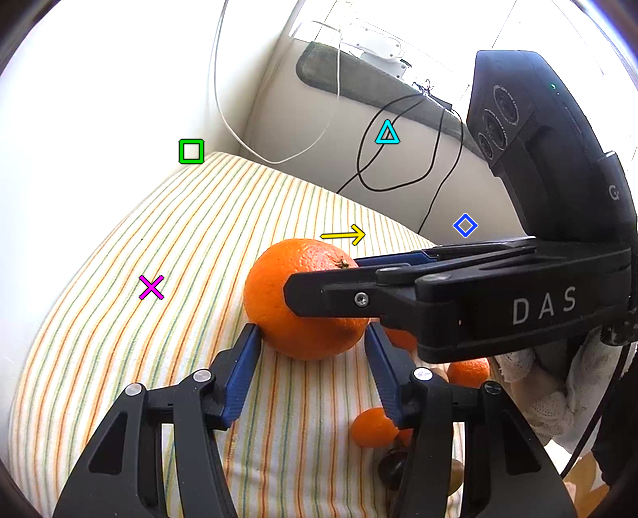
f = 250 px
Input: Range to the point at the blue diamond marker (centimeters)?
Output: I'd say 46.8 centimetres.
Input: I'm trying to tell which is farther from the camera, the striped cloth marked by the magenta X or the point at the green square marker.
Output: Probably the point at the green square marker.
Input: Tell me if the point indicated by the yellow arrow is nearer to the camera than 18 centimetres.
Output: no
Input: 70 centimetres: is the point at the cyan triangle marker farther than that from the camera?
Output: no
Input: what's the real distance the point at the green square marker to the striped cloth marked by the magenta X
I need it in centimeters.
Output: Looks like 17.2 centimetres.
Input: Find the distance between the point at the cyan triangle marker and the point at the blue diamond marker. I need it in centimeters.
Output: ~27.8 centimetres
